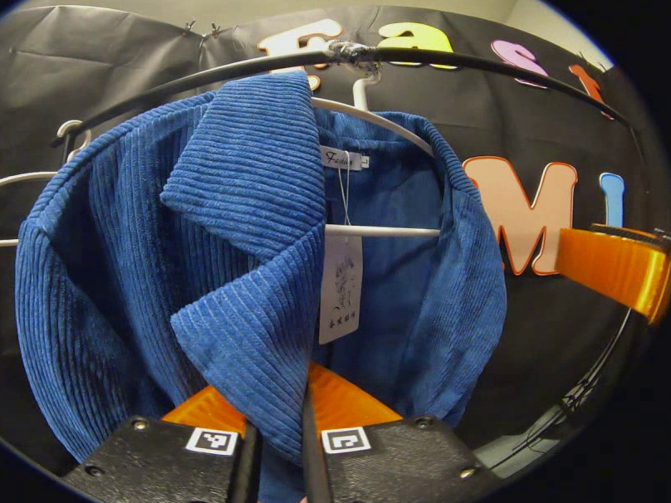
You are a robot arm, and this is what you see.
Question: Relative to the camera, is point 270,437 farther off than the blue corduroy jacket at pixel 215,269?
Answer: No.

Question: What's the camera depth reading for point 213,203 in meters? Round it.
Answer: 0.09 m.

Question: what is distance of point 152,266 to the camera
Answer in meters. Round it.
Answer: 0.09 m.

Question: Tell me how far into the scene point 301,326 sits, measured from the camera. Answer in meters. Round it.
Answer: 0.10 m.

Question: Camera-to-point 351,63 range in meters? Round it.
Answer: 0.16 m.

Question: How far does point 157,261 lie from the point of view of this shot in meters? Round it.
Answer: 0.09 m.

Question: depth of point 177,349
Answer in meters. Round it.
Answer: 0.10 m.

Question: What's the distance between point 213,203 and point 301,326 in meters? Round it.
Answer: 0.06 m.

